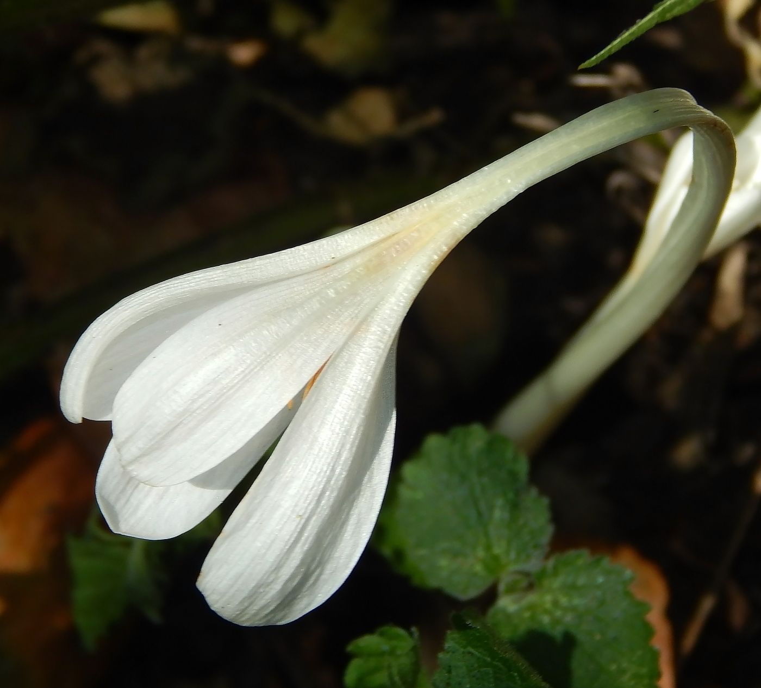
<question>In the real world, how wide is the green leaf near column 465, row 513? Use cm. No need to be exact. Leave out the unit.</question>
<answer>2</answer>
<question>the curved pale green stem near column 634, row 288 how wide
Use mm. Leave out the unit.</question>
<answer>6</answer>
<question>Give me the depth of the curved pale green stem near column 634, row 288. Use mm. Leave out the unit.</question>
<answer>151</answer>
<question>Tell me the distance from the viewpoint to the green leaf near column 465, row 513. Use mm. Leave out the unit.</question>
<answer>159</answer>
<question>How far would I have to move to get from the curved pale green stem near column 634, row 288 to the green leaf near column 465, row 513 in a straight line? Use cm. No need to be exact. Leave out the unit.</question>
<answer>4</answer>
